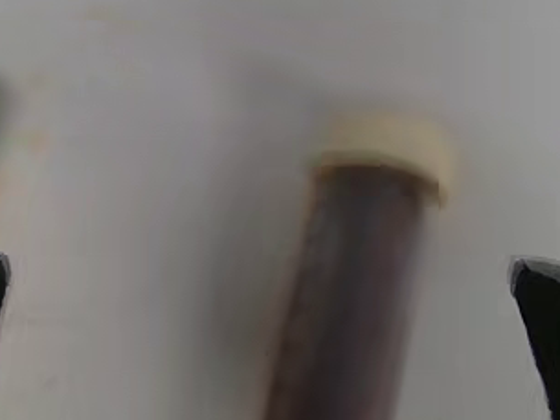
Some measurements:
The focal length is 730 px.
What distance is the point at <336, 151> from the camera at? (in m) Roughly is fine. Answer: I'd estimate 0.18 m.
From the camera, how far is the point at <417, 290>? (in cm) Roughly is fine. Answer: It's about 19 cm away.
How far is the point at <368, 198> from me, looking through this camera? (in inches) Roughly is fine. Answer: Close to 7 in.
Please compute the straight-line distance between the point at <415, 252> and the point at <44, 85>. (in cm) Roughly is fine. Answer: 11 cm or so.
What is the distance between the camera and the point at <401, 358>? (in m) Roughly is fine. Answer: Roughly 0.18 m.
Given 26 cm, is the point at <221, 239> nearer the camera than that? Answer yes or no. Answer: yes
